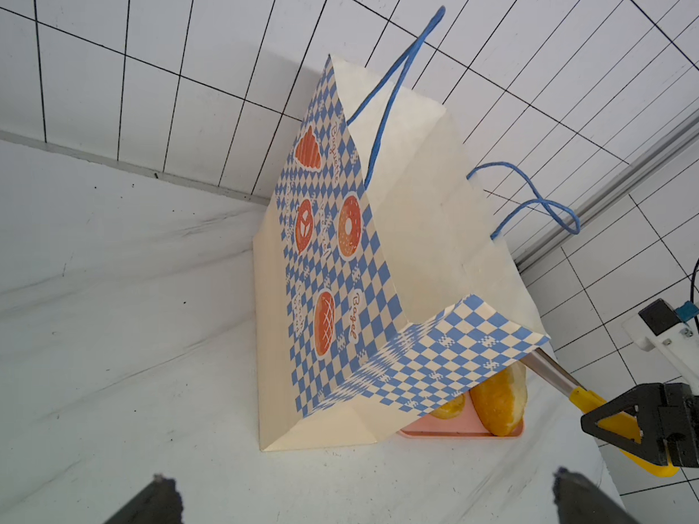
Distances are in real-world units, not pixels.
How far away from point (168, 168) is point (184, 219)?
0.288ft

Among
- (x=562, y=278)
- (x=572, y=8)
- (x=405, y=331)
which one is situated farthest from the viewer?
(x=562, y=278)

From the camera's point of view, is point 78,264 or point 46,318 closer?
point 46,318

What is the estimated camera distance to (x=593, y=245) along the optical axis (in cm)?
80.9

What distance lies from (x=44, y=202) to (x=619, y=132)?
0.897 metres

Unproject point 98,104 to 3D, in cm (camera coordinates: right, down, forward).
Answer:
(-30.6, -17.9, 47.4)

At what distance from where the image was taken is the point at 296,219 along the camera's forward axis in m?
0.423

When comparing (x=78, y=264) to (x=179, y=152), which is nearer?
(x=78, y=264)

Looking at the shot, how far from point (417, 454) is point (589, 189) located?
64.9 centimetres

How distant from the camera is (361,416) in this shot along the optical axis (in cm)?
36.5

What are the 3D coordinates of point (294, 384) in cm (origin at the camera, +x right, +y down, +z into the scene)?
(-5.1, 10.9, 35.6)

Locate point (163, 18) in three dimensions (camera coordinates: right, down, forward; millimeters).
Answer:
(-202, -247, 425)

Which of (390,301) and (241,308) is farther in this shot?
(241,308)

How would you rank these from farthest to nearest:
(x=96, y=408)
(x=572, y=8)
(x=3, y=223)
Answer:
(x=572, y=8) > (x=3, y=223) > (x=96, y=408)

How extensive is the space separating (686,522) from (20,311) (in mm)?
987

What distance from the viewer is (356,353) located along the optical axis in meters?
0.271

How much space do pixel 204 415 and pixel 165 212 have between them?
0.258m

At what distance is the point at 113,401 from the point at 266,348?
15.4 cm

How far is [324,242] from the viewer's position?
0.346 meters

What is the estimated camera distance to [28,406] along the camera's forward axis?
331 millimetres

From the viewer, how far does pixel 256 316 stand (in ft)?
1.608

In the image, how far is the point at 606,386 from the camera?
0.733m

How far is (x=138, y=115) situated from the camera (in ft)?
1.622
